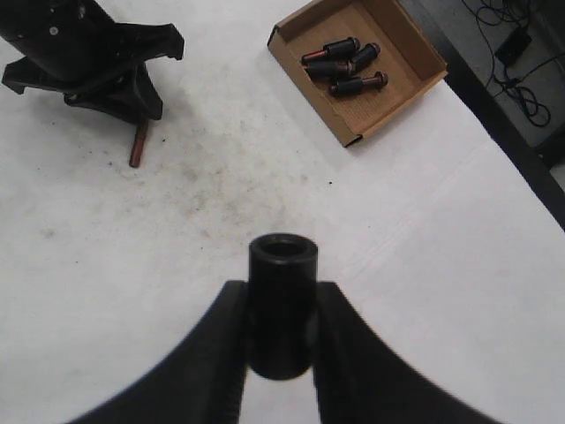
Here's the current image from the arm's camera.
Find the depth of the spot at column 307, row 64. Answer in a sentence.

The spot at column 307, row 64 is at a depth of 49cm.

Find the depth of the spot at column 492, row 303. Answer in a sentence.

The spot at column 492, row 303 is at a depth of 51cm.

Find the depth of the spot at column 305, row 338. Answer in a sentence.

The spot at column 305, row 338 is at a depth of 11cm.

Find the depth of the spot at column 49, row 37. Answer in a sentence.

The spot at column 49, row 37 is at a depth of 30cm.

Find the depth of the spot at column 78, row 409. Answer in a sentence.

The spot at column 78, row 409 is at a depth of 37cm.

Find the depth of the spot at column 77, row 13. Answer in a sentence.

The spot at column 77, row 13 is at a depth of 31cm.

